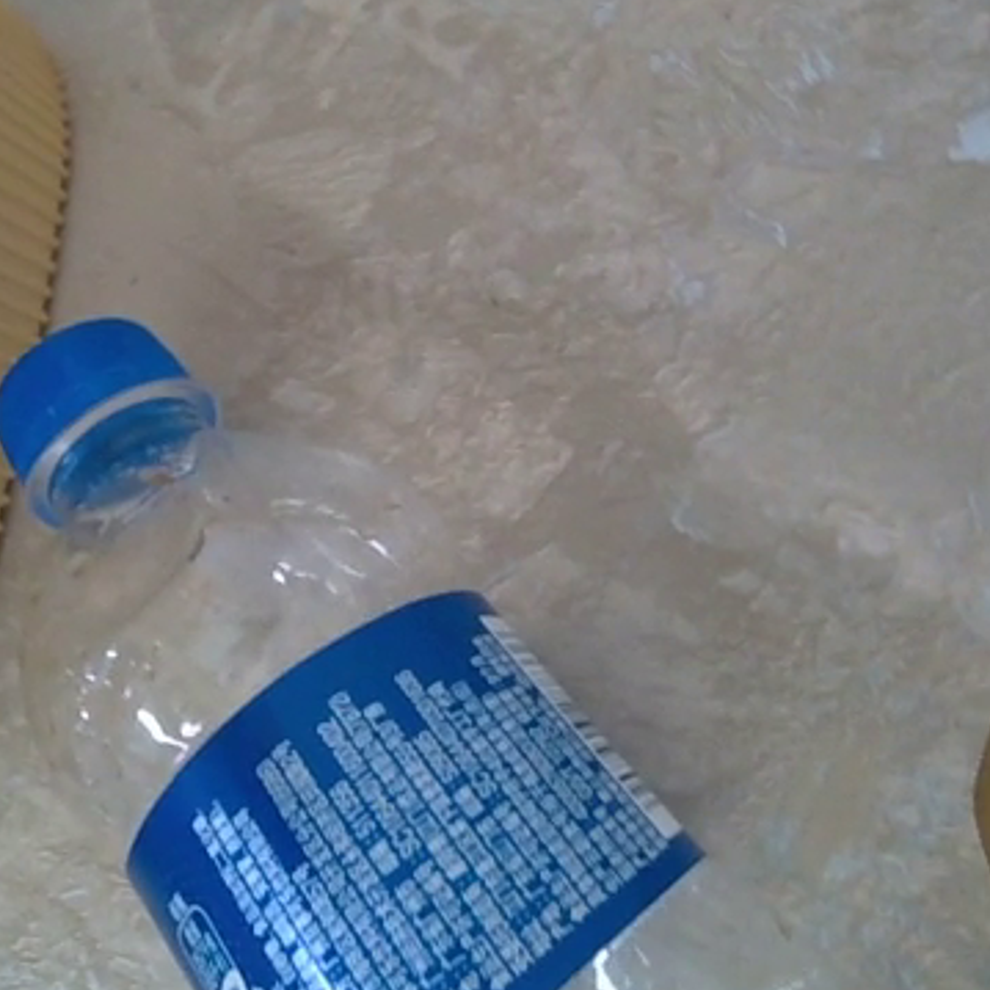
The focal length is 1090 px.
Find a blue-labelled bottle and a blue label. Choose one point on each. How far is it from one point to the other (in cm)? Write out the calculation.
Blue-labelled bottle: at (362, 809), depth ≈ 11.1 cm
Blue label: at (412, 836), depth ≈ 11.0 cm
Offset in the image plane ≈ 0.6 cm
Depth offset = 11.1 - 11.0 = 0.1 cm
Total distance = √(offset in the image plane² + depth offset²) = √(0.6² + 0.1²) = 0.6 cm
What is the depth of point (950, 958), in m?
0.14
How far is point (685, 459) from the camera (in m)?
0.17
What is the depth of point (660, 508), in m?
0.17
